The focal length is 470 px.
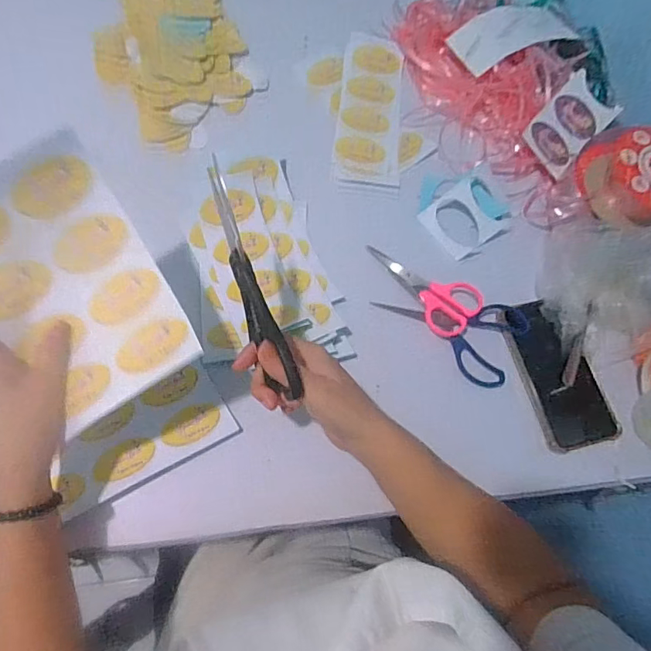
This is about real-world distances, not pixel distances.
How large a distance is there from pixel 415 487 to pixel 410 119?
1.629 ft

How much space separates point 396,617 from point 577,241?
1.587 feet

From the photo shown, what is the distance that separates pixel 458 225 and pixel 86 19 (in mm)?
568

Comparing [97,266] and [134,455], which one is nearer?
[97,266]

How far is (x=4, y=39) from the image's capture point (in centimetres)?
61.7

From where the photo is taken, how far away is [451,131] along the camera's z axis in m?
0.68

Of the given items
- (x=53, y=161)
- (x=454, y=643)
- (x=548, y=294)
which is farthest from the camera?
(x=548, y=294)

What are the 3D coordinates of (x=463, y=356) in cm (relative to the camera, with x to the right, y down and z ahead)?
(14.8, 4.0, 54.5)

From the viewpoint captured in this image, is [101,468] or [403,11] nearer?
[101,468]

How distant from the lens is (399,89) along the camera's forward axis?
0.69 metres

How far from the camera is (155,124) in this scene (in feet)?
1.93

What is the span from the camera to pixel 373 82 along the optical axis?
2.254 feet

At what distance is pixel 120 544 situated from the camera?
0.39 m

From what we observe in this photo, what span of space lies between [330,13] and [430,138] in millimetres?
241

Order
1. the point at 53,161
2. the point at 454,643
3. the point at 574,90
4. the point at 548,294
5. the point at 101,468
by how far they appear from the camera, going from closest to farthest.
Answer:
the point at 454,643 → the point at 53,161 → the point at 101,468 → the point at 548,294 → the point at 574,90

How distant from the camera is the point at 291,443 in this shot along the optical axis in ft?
1.51

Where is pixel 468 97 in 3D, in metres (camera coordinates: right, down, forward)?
(0.177, -0.288, 0.686)

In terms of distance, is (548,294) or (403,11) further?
(403,11)

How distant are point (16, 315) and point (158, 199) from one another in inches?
9.45

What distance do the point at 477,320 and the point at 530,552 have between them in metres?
0.26

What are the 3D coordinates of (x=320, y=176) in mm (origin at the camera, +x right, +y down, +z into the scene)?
(-12, -176, 607)

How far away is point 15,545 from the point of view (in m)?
0.31

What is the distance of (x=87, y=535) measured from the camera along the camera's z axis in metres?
0.38
